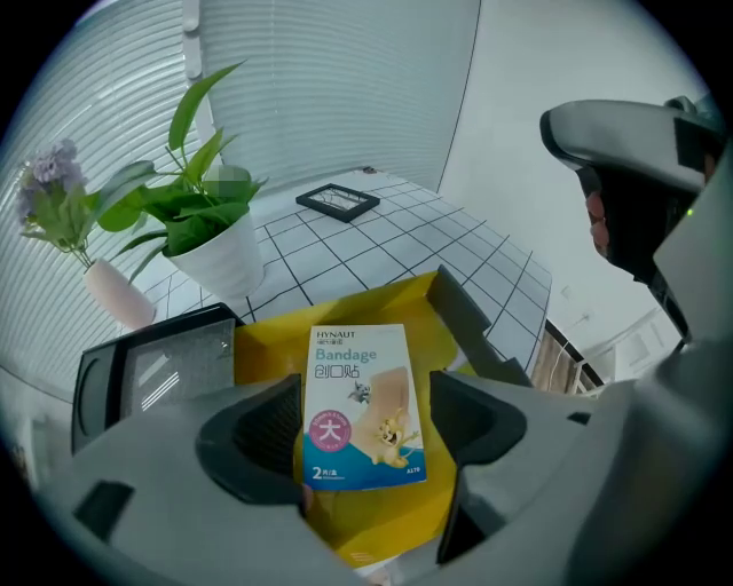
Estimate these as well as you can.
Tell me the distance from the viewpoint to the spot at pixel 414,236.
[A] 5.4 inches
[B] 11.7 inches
[B] 11.7 inches
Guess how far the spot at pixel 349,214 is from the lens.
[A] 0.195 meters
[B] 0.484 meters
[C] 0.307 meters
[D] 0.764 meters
[C] 0.307 meters
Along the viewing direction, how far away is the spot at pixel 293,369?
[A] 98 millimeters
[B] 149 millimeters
[B] 149 millimeters
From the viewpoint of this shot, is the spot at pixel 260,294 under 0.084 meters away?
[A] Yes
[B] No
[B] No
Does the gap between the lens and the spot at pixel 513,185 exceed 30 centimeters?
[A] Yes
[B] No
[A] Yes
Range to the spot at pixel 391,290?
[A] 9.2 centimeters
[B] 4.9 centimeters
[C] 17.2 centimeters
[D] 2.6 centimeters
[C] 17.2 centimeters
